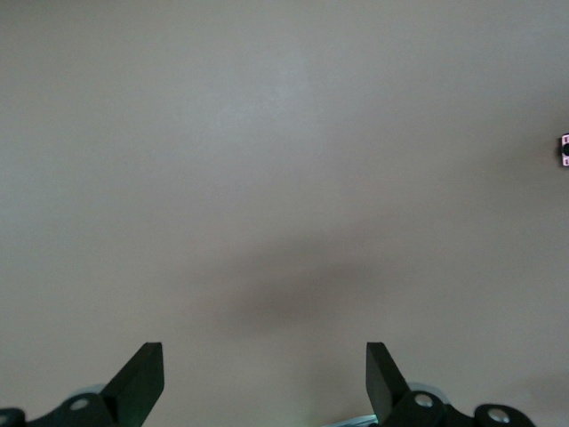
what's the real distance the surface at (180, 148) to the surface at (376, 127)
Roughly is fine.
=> My estimate is 32 centimetres.
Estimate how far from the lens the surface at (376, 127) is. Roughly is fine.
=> The camera is 55 centimetres from the surface at (376, 127).
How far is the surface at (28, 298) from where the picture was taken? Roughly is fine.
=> About 58 centimetres from the camera.
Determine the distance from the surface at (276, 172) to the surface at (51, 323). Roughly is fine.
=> 47 centimetres or so.
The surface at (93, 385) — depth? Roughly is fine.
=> Close to 61 centimetres.
